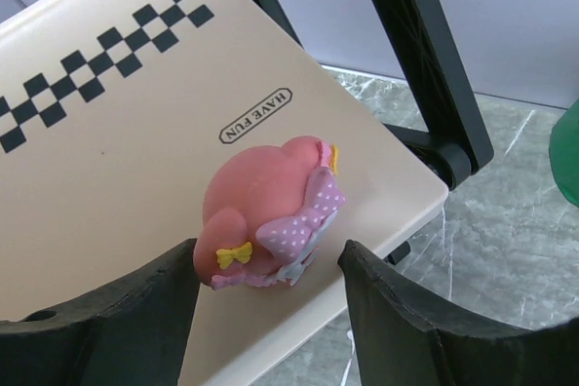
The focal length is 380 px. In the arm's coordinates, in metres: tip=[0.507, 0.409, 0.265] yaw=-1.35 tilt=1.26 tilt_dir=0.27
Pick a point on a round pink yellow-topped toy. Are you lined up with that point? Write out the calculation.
Round pink yellow-topped toy: pixel (273, 199)
Where the gripper would land if it went straight down: (270, 249)
Offset right in the picture ≈ 0.009 m
Offset up in the picture ≈ 0.002 m
Picture right, in the arm's axes = (cos(yaw), sin(yaw)) = (cos(-1.35), sin(-1.35)) = (0.219, -0.976)
Picture up, in the arm's axes = (-sin(yaw), cos(yaw)) = (0.976, 0.219)
Move = offset right · picture right + offset up · picture up = 0.009 · (0.219, -0.976) + 0.002 · (0.976, 0.219) = (0.004, -0.008) m
Goal = tip + move = (0.507, 0.409) + (0.004, -0.008) = (0.511, 0.401) m
Distance to move = √(0.004² + (-0.008)²) = 0.009 m
Lined up (within 0.02 m)? 0.009 < 0.02, so yes
